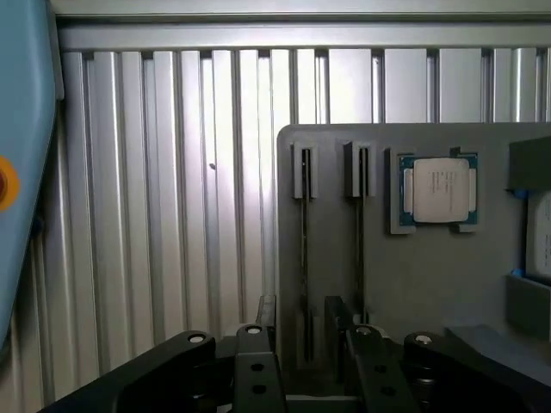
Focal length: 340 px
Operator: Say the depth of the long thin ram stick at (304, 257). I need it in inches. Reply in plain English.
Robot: The camera is 9.1 inches from the long thin ram stick at (304, 257).
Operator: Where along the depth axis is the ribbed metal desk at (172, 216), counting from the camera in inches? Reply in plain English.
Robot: Its depth is about 9.4 inches.
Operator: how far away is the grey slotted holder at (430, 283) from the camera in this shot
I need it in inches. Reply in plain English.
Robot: About 9.4 inches.
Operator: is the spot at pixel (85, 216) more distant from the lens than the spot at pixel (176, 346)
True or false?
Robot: True.
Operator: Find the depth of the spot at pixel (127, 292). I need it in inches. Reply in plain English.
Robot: I'd say 9.4 inches.
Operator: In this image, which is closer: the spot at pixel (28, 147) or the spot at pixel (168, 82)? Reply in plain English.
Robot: Going with the spot at pixel (28, 147).
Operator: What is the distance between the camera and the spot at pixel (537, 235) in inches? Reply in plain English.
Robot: The spot at pixel (537, 235) sits about 8.8 inches away.
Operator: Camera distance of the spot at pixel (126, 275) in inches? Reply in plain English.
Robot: Looks like 9.4 inches.
